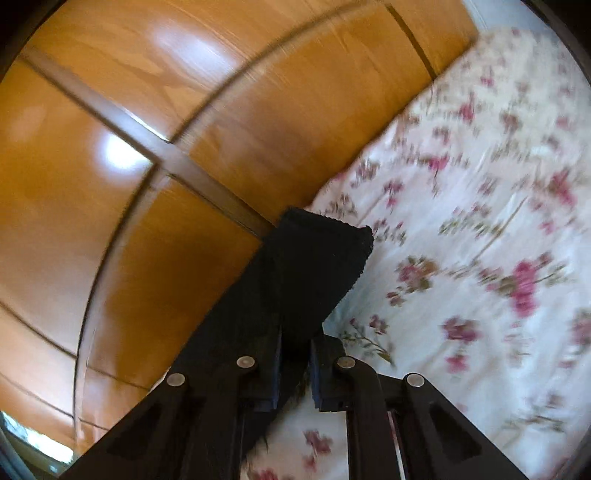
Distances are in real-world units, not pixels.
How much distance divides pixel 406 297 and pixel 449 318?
32 mm

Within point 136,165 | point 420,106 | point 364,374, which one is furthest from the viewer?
point 420,106

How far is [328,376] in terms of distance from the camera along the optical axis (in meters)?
0.072

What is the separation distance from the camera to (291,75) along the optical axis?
7.05 inches

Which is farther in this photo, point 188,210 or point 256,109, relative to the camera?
point 188,210

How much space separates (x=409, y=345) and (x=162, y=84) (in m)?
0.283

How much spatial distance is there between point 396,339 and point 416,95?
324 mm

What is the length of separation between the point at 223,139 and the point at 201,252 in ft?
0.416

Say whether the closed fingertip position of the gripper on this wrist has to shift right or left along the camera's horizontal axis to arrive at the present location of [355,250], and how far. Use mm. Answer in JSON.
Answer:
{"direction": "right", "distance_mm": 35}

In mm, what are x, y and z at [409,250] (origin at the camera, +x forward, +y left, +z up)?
(139, -78, 4)

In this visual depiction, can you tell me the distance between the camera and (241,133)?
197 mm

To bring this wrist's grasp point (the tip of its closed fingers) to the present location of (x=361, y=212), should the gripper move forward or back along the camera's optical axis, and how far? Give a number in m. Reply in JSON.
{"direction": "forward", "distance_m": 0.055}

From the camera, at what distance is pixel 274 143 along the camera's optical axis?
215mm

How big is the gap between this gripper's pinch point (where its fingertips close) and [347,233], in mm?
60

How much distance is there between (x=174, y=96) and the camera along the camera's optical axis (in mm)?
151

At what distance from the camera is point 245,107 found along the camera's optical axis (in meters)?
0.184

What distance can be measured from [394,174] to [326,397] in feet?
0.607

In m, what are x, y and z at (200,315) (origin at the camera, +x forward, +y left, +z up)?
(0.286, 0.128, -0.081)

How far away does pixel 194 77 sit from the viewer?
0.487 feet

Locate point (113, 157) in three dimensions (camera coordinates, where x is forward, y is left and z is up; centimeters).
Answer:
(15.4, 17.6, 9.7)

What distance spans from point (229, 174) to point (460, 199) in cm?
20.9

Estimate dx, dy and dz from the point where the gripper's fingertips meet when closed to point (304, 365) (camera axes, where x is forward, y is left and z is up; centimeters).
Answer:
(-0.8, -0.5, -2.7)

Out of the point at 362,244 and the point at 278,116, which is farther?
the point at 278,116

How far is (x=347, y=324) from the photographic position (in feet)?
0.470

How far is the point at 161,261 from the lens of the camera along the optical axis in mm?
231

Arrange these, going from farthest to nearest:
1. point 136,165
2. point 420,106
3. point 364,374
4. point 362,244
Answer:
point 420,106 → point 136,165 → point 362,244 → point 364,374
